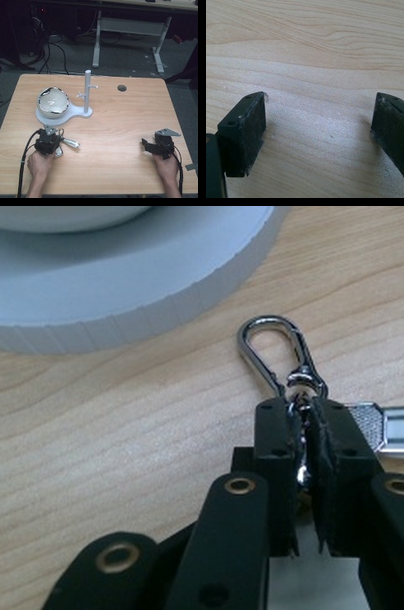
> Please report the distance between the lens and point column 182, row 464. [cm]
11.5 cm or so.
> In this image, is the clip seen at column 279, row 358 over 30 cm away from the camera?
no
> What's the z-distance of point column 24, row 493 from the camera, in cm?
Approximately 11.9 cm.
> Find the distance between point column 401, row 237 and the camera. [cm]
14.3 cm from the camera.
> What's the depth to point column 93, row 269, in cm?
Estimated at 13.7 cm.
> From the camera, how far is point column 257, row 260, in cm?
Roughly 14.2 cm from the viewpoint.
